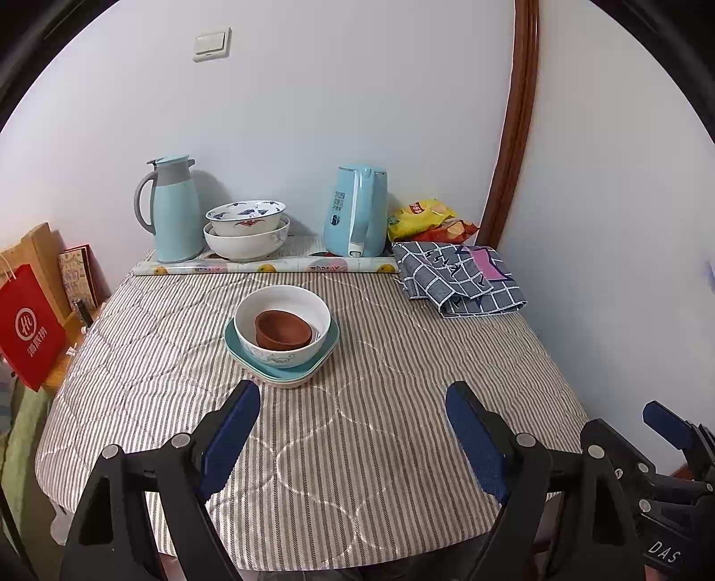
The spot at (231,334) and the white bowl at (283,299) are three inches apart.
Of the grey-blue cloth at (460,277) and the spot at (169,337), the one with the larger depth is the grey-blue cloth at (460,277).
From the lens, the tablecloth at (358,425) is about twelve inches away.
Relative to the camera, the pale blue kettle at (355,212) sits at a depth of nineteen inches.
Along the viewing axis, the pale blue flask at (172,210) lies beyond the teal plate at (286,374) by six inches.
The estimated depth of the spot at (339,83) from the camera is nineteen inches.
